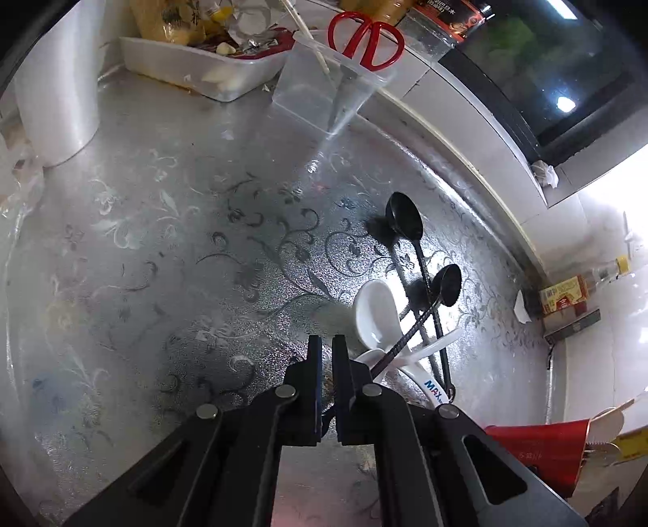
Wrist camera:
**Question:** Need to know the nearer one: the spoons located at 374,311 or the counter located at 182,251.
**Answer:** counter

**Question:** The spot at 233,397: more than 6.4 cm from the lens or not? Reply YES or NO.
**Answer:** YES

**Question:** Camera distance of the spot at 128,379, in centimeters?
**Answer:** 9.8

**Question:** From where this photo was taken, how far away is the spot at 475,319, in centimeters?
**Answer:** 25.4

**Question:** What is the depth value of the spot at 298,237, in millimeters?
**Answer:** 178

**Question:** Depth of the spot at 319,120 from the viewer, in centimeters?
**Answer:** 22.2

